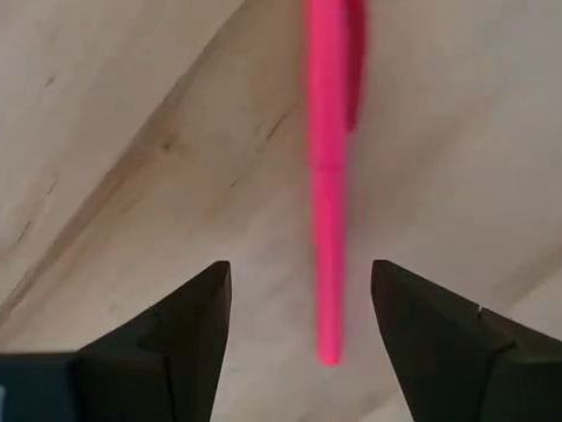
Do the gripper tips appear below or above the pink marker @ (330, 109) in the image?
In the image, the gripper tips are below the pink marker @ (330, 109).
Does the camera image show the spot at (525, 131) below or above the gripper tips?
In the camera image, the spot at (525, 131) is above the gripper tips.
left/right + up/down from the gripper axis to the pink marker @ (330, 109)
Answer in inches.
Go 0.3 inches right and 1.8 inches up.
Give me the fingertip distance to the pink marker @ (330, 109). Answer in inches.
Close to 2.0 inches.
